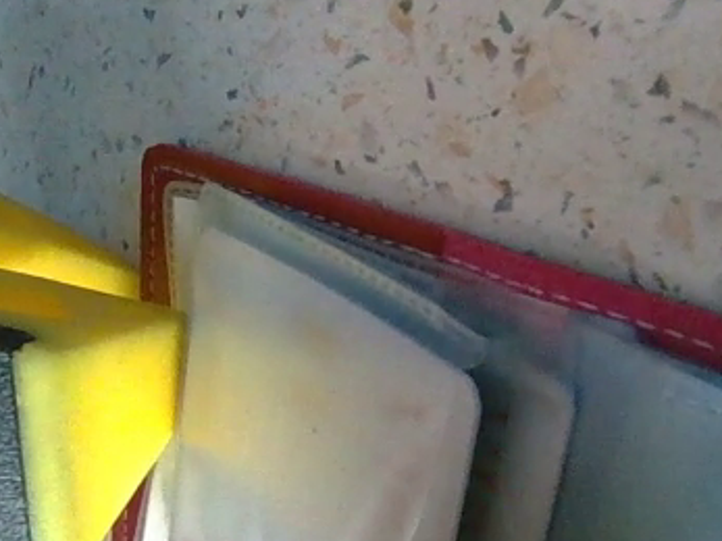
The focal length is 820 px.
Please give distance of the spot at pixel (315,115) from the credit card at pixel (331,435). Measure in cm.

4.1 cm

Please give distance of the spot at pixel (718,369) from the spot at pixel (681,354). Measure in cm.

0.4 cm

Please give distance of the spot at pixel (469,471) from the spot at pixel (496,323). Measure in cm.

1.6 cm

Please give distance of the spot at pixel (413,442) from the spot at pixel (681,225). Measure in cm.

3.5 cm

